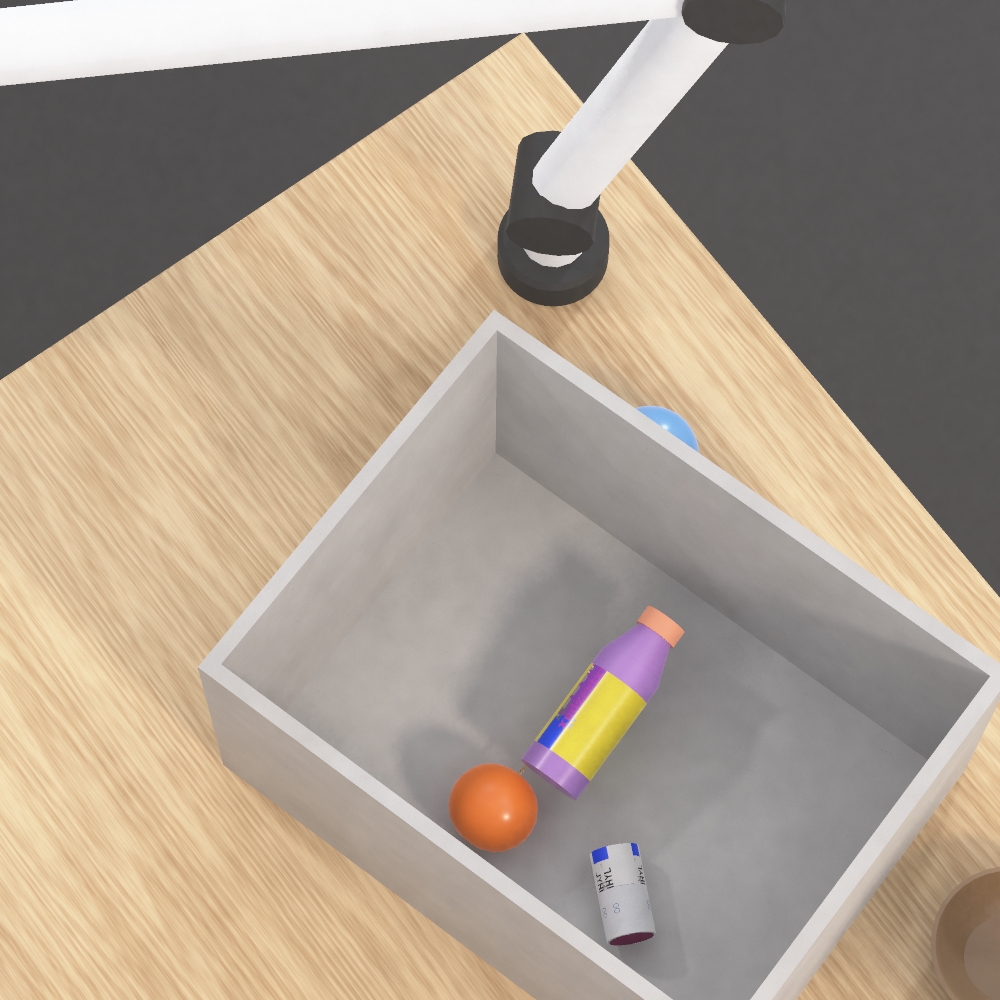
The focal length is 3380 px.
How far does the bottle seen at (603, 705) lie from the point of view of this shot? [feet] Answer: 7.3
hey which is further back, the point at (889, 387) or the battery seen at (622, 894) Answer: point at (889, 387)
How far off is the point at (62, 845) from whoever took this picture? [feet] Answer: 7.4
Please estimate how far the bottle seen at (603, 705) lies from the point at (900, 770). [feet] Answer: 0.7
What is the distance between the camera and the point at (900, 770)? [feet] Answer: 7.5
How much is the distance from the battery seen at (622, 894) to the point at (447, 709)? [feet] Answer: 0.6
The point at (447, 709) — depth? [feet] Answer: 7.5
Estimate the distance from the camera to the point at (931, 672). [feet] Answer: 7.0
